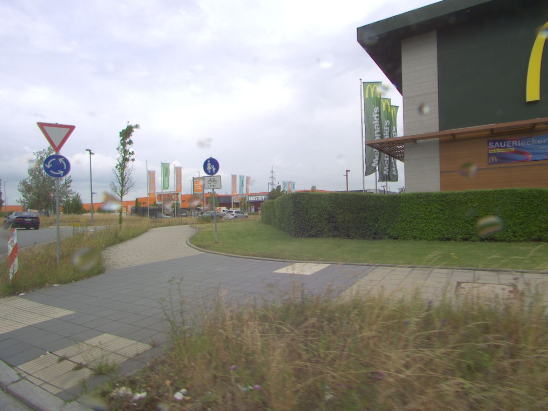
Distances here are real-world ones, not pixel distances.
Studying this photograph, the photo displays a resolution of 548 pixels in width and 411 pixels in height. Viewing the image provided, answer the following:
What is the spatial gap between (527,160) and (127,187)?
19.6 m

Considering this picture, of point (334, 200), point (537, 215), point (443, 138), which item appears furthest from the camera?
point (443, 138)

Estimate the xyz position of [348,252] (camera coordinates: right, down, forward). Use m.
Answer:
(1.99, 1.20, 8.82)

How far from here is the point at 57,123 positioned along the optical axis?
29.5ft

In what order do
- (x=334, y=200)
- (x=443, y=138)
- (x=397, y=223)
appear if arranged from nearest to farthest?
(x=397, y=223) < (x=334, y=200) < (x=443, y=138)

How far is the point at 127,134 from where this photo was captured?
63.9 feet

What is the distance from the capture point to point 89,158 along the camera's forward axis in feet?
30.5

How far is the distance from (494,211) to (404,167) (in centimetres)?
720

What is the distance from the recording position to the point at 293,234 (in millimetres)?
13647

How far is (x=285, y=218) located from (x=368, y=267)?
27.9ft

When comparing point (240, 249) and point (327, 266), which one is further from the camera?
point (240, 249)

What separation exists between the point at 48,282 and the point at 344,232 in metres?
8.62

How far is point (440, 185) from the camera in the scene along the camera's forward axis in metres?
15.2

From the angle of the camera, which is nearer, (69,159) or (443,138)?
(69,159)

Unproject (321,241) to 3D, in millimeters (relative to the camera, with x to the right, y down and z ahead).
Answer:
(1611, 1172, 11385)

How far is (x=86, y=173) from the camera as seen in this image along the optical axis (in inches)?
365

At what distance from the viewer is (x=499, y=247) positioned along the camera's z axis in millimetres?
8342

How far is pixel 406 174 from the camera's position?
16026mm

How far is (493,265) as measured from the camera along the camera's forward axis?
6.31 metres

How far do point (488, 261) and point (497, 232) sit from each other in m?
3.01

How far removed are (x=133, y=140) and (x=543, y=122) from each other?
64.5ft

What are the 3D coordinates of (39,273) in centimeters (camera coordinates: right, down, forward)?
(-470, 132, 690)

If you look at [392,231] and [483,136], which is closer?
[392,231]
